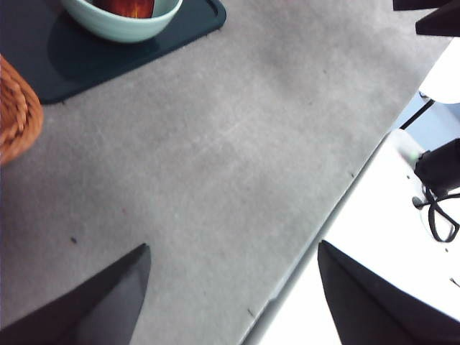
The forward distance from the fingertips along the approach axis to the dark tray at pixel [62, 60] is 21.3 cm.
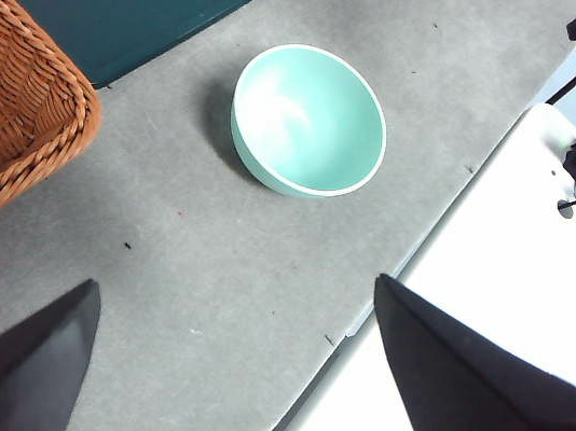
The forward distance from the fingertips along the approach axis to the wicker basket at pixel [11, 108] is 21.8 cm.
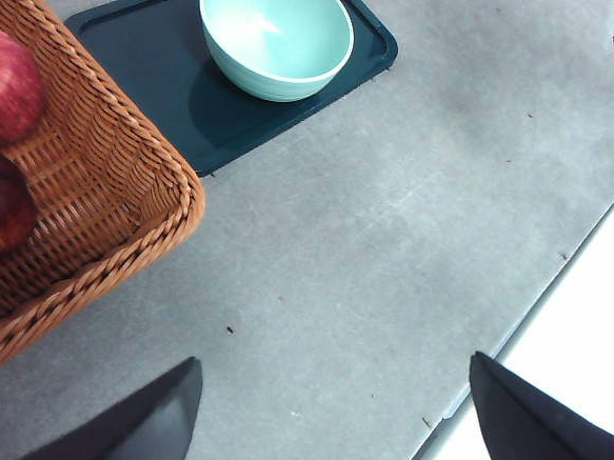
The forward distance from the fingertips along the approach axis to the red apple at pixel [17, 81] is 18.8 cm.
